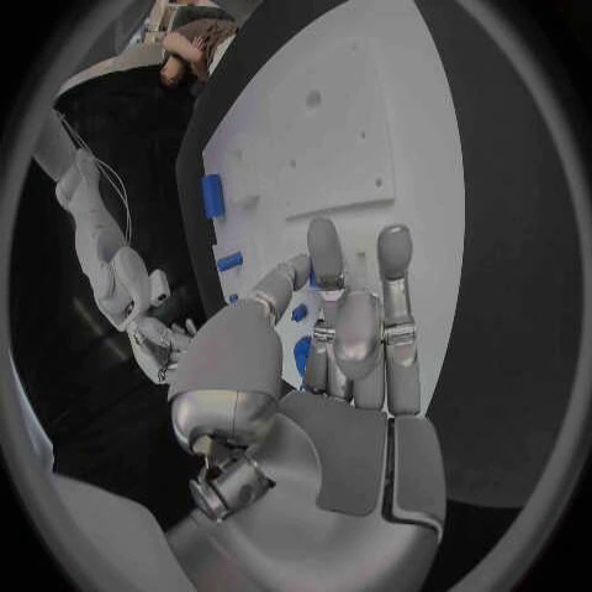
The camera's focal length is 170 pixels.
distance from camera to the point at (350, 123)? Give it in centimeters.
9.7 centimeters
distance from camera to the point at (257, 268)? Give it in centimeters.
22.5 centimeters
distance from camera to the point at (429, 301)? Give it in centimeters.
10.6 centimeters
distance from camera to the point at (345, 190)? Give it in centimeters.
11.9 centimeters
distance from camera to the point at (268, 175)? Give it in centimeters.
16.7 centimeters
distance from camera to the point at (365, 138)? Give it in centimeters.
9.5 centimeters
